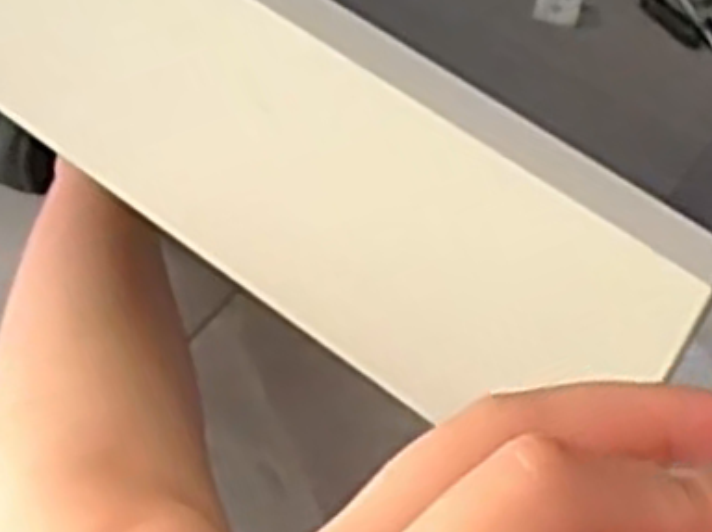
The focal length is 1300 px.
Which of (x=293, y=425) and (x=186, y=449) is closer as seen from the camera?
(x=186, y=449)

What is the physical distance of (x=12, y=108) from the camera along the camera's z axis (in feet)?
2.160

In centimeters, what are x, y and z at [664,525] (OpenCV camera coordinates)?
(4.2, 3.6, 18.2)

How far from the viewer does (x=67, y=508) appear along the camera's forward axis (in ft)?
1.933

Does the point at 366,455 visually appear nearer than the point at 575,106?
No

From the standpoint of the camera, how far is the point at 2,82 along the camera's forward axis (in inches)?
25.66

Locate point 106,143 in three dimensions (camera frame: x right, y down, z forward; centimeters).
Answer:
(-12.0, -5.9, 62.0)

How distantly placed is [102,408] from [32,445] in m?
0.037

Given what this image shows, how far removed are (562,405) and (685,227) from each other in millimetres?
206

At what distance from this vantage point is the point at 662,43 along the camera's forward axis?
668mm

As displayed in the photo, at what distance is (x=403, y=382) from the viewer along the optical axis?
593 mm

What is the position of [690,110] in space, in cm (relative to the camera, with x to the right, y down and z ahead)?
(17.0, -7.9, 66.1)

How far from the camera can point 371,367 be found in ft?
1.965

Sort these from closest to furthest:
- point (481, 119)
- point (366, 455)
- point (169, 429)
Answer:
point (481, 119), point (169, 429), point (366, 455)

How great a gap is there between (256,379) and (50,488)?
271 mm

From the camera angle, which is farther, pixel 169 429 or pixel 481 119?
pixel 169 429

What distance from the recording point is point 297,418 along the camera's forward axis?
2.791 feet

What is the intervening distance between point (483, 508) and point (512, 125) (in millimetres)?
260

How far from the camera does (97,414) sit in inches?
24.66

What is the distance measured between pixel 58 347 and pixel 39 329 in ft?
0.055

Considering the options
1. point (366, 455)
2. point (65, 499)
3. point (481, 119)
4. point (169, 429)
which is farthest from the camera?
point (366, 455)

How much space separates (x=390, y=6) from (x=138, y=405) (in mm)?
240

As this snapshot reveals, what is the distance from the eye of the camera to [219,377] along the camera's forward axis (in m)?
0.853
